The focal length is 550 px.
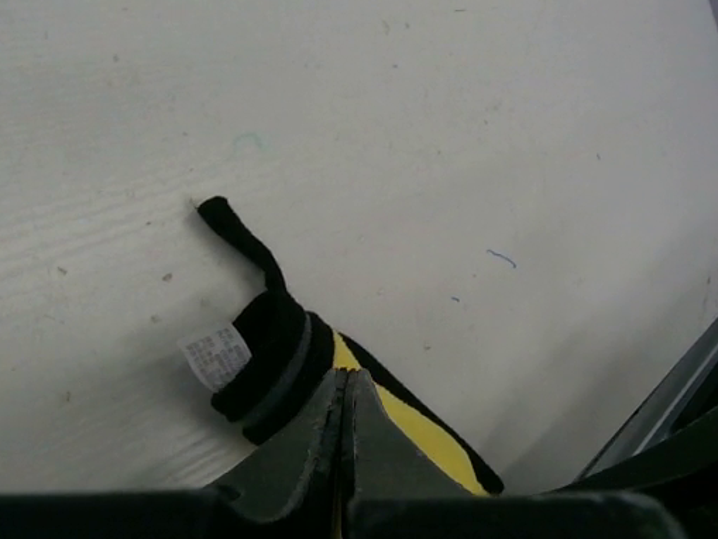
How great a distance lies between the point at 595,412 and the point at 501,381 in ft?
0.284

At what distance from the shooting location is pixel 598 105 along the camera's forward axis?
38.6 cm

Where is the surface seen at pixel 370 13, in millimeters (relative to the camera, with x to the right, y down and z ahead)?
(6, -126, 274)

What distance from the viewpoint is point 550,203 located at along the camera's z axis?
0.333 metres

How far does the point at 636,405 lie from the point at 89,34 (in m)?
0.362

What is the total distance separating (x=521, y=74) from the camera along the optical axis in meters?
0.338

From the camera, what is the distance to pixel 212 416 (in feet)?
0.643

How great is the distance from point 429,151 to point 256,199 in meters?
0.103

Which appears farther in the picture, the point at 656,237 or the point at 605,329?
the point at 656,237

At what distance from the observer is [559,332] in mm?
317

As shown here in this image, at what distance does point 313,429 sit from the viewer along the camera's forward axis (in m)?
0.100

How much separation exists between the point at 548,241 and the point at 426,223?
0.318ft

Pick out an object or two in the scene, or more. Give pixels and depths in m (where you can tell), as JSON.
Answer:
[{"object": "rail", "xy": [710, 366], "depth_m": 0.407}, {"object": "yellow towel", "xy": [416, 436]}, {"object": "white label", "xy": [213, 359], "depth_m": 0.192}]

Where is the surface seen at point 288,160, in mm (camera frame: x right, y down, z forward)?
(-29, -46, 233)

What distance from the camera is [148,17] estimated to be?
210 mm

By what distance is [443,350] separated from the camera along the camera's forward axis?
0.865 feet

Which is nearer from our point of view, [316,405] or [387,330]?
[316,405]

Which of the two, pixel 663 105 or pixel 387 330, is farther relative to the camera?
pixel 663 105
